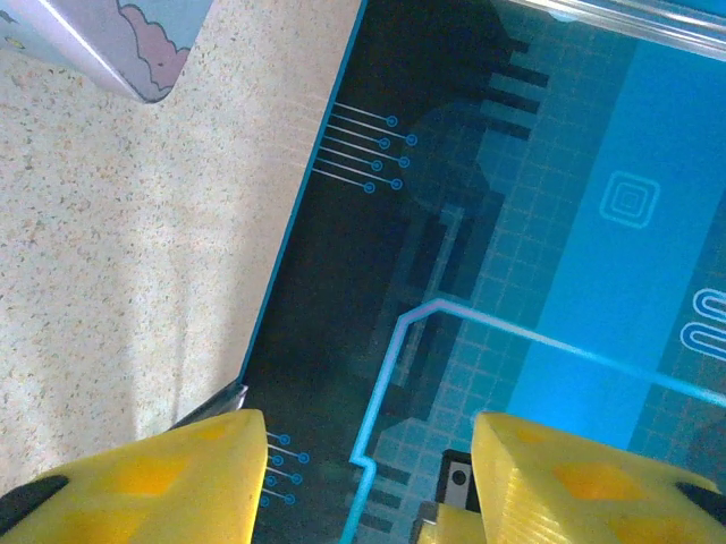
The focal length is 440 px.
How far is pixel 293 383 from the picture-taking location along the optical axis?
2.338ft

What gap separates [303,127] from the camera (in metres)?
0.561

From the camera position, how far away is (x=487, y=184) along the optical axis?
0.691 metres

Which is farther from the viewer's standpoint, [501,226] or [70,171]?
[501,226]

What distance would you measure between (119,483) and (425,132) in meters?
0.694

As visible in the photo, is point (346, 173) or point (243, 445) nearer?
point (243, 445)

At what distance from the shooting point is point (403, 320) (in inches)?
27.64

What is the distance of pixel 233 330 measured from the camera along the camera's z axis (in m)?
0.558

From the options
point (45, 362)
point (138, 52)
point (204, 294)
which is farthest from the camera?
point (204, 294)

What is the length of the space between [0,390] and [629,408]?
2.514ft

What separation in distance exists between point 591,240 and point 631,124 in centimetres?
18.9

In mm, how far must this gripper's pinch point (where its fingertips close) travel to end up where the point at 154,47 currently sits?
129

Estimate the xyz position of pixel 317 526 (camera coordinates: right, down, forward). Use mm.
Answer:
(-75, 418, 718)

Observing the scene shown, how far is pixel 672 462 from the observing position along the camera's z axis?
0.673 meters

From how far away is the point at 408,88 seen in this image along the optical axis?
2.291 ft

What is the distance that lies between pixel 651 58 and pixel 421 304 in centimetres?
51.5

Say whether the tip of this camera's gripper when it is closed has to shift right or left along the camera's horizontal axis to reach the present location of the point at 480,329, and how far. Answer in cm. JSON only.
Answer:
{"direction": "right", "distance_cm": 18.4}

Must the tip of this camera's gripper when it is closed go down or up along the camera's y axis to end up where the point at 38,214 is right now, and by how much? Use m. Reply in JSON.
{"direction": "up", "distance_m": 0.061}

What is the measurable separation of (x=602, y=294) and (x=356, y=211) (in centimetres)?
40.4

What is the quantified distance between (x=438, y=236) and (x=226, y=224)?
1.213 feet

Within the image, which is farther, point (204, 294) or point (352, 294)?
point (352, 294)

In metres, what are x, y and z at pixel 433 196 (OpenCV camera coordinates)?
(0.112, -0.118, 0.697)

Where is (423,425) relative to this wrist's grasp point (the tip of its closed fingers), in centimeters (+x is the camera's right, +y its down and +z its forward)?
(9.6, 21.2, 61.0)

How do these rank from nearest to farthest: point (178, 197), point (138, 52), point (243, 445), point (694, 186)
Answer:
point (243, 445) < point (138, 52) < point (178, 197) < point (694, 186)

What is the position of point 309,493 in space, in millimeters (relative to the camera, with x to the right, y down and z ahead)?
(-88, 363, 716)

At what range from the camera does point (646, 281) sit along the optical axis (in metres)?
0.673

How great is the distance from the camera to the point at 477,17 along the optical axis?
689mm
